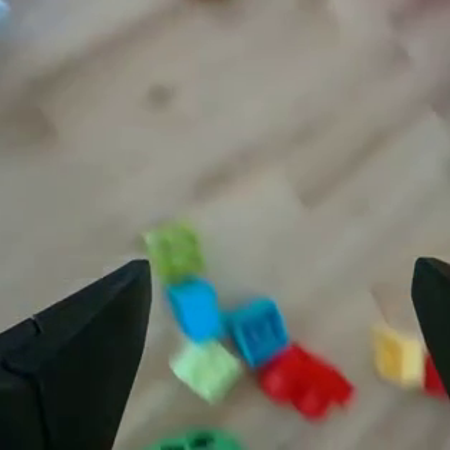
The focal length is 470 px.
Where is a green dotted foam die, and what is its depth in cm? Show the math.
Location: (207, 369)
Endpoints: (184, 347), (229, 387)
Apparent span = √((229 - 184)² + (387 - 347)²) = 60 px
True span ≈ 3.9 cm
Depth = focal length · true span / apparent span = 470 · 3.9 / 60 = 30.6 cm
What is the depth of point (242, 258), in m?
0.329
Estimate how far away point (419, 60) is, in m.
0.391
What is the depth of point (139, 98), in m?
0.300
